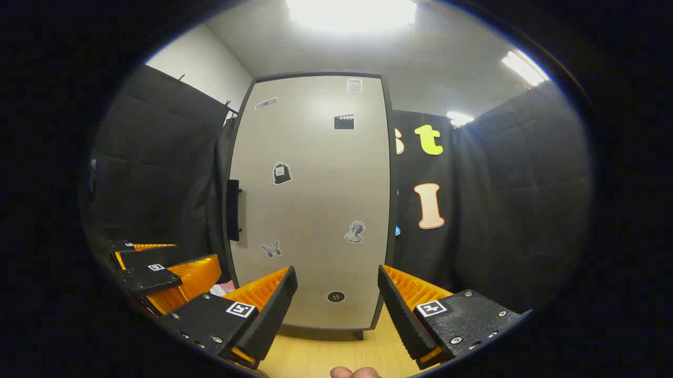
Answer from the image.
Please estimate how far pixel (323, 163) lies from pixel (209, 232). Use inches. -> 37.8 in.
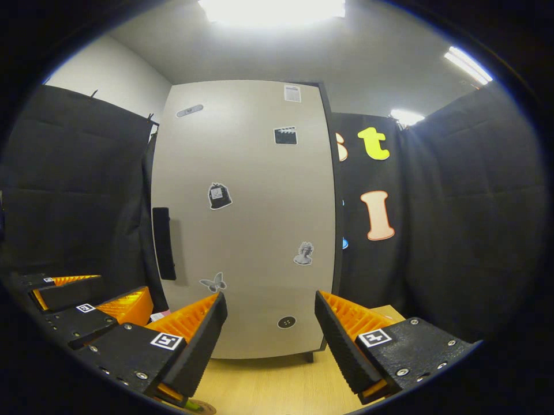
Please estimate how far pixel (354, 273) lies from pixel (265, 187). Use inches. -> 30.3 in.
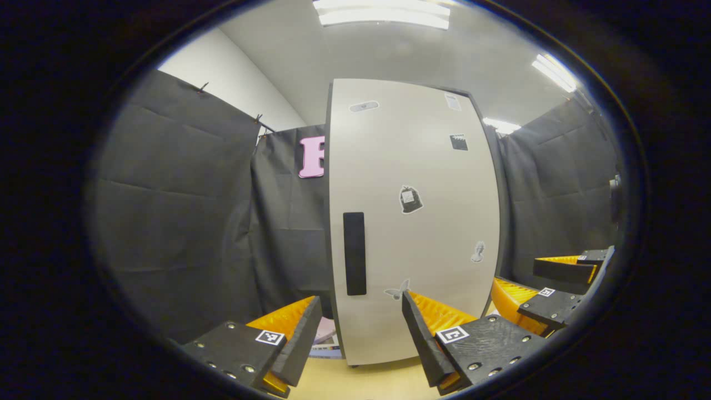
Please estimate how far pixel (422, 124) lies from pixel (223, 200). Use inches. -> 37.8 in.
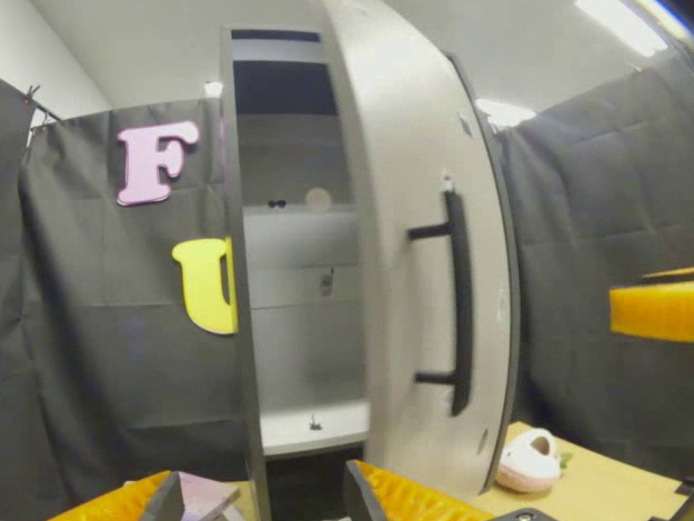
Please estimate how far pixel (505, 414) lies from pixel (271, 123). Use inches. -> 29.0 in.
